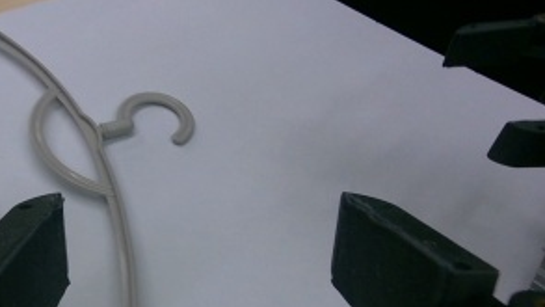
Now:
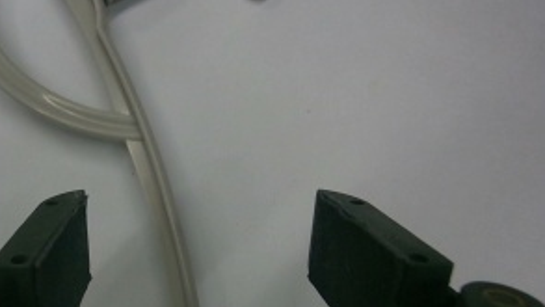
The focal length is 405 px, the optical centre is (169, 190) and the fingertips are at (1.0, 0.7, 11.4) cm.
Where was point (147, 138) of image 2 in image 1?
[118, 196]
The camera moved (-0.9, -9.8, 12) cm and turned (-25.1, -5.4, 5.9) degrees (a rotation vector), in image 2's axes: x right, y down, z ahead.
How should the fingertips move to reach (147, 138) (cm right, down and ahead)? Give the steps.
Same point in image 1: (118, 196)
Lens distortion: small
With the camera's turn undone = (118, 196) rotated by (25.1, 5.4, -5.9) degrees = (145, 12)
Disparity in y = 12 - 138 = -126 px
Pixels from centre = 12 - 190 = -178 px
Depth = (focal length * move down - pixels from centre * move ahead) / disparity = (405 * (-9.8) - (-178) * 12) / (-126) = (-3969 - (-2136)) / (-126) = -1833 / (-126) = 14.5 cm
Right of the camera = (x - centre x) * depth / focal length = (147 - 169) * 14.5 / 405 = -0.8 cm
Down from the camera = (y - centre y) * depth / focal length = (138 - 190) * 14.5 / 405 = -1.9 cm
Offset = (right, down, depth) - fingertips = (-0.8, -1.9, 14.5) - (1.0, 0.7, 11.4) = (-1.8, -2.6, 3.1) cm
Between the fingers? no
